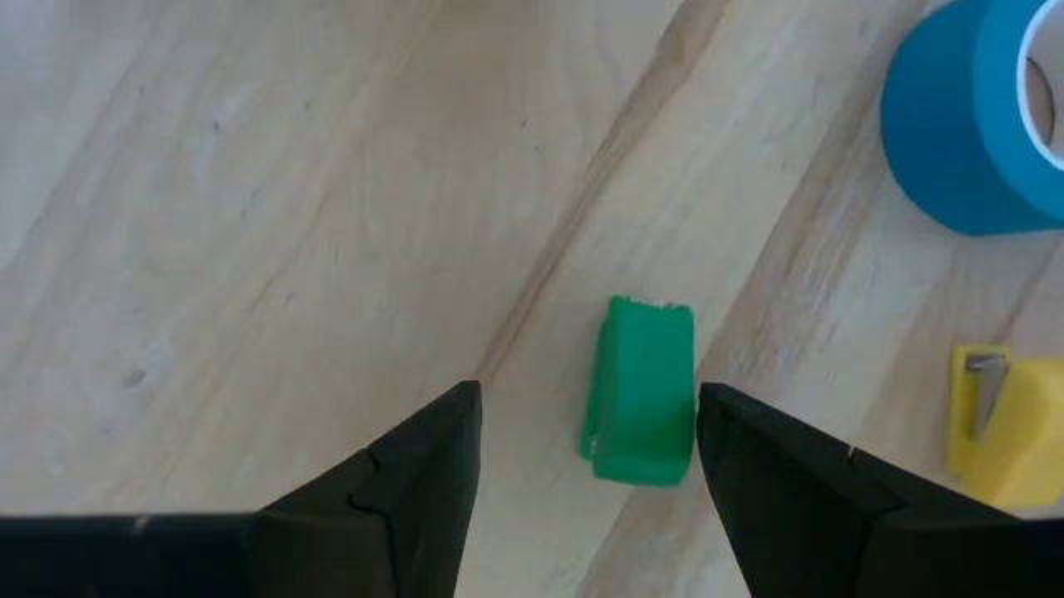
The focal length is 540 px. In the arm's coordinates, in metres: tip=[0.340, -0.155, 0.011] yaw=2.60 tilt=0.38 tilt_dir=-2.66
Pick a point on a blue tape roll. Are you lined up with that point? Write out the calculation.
Blue tape roll: at (973, 113)
Where the gripper would land: (565, 384)
Gap right in the picture ≈ 0.082 m
Gap up in the picture ≈ 0.059 m
Picture right, in the arm's axes = (cos(yaw), sin(yaw)) = (cos(2.60), sin(2.60)) = (-0.857, 0.516)
Picture up, in the arm's axes = (-sin(yaw), cos(yaw)) = (-0.516, -0.857)
Move = gap right × picture right + gap up × picture up = 0.082 × (-0.857, 0.516) + 0.059 × (-0.516, -0.857) = (-0.101, -0.008) m
Target = tip + move = (0.340, -0.155) + (-0.101, -0.008) = (0.239, -0.163) m
Length of the move = √((-0.101)² + (-0.008)²) = 0.101 m
Lined up (within 0.02 m)? 0.101 ≥ 0.02, so no
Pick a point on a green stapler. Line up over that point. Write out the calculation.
Green stapler: at (642, 396)
Where the gripper would land: (565, 384)
Gap right in the picture ≈ 0.010 m
Gap up in the picture ≈ 0.000 m
Picture right, in the arm's axes = (cos(yaw), sin(yaw)) = (cos(2.60), sin(2.60)) = (-0.857, 0.516)
Picture up, in the arm's axes = (-sin(yaw), cos(yaw)) = (-0.516, -0.857)
Move = gap right × picture right + gap up × picture up = 0.010 × (-0.857, 0.516) + 0.000 × (-0.516, -0.857) = (-0.009, 0.005) m
Target = tip + move = (0.340, -0.155) + (-0.009, 0.005) = (0.331, -0.150) m
Length of the move = √((-0.009)² + 0.005²) = 0.010 m
Lined up to begin with (within 0.02 m)? 0.010 < 0.02, so yes
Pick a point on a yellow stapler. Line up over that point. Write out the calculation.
Yellow stapler: at (1006, 429)
Where the gripper would land: (565, 384)
Gap right in the picture ≈ 0.100 m
Gap up in the picture ≈ -0.011 m
Picture right, in the arm's axes = (cos(yaw), sin(yaw)) = (cos(2.60), sin(2.60)) = (-0.857, 0.516)
Picture up, in the arm's axes = (-sin(yaw), cos(yaw)) = (-0.516, -0.857)
Move = gap right × picture right + gap up × picture up = 0.100 × (-0.857, 0.516) + (-0.011) × (-0.516, -0.857) = (-0.080, 0.061) m
Target = tip + move = (0.340, -0.155) + (-0.080, 0.061) = (0.260, -0.094) m
Length of the move = √((-0.080)² + 0.061²) = 0.101 m
Lined up to begin with (within 0.02 m)? 0.101 ≥ 0.02, so no
